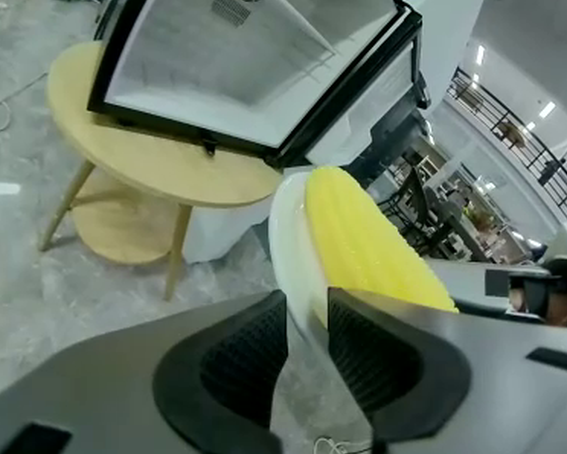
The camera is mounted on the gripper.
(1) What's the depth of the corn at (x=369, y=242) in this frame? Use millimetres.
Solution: It's about 128 millimetres away.
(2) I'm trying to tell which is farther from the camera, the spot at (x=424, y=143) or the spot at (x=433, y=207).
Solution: The spot at (x=424, y=143), I'd say.
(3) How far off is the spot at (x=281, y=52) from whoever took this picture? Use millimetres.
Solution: I'd say 492 millimetres.
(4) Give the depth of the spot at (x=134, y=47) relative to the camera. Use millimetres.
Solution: Close to 338 millimetres.
